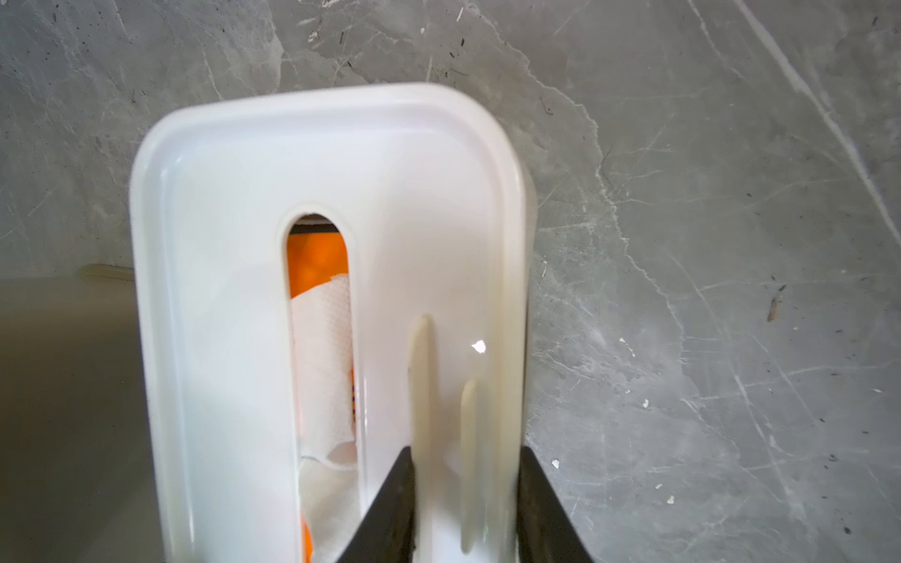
Seen from the camera, the tissue box seen at column 234, row 244 lies at a depth of 0.104 meters.
The up/down move of the end effector in its own frame that lines it up with the tissue box seen at column 234, row 244 is 0.052 meters up.
With the gripper as reference, the tissue box seen at column 234, row 244 sits to the left.
